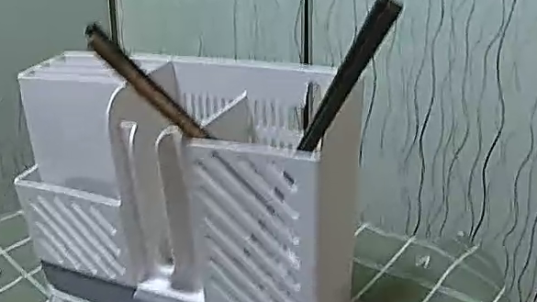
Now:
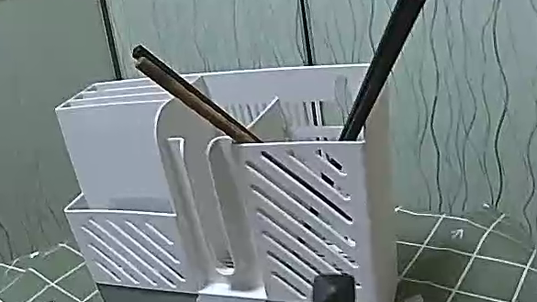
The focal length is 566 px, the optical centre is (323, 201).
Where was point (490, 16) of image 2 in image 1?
[496, 37]
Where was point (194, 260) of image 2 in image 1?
[135, 252]
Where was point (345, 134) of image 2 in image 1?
[302, 146]
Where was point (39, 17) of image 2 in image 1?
out of view
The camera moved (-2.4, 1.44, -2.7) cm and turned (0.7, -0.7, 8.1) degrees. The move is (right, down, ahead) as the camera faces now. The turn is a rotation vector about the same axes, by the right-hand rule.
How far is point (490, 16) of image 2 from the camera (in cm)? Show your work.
In image 1: (496, 37)
Lens distortion: too large to triangulate
Depth by eye ≈ 66.8 cm
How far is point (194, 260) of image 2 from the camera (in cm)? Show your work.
In image 1: (135, 252)
Lens distortion: too large to triangulate
Depth by eye ≈ 39.9 cm
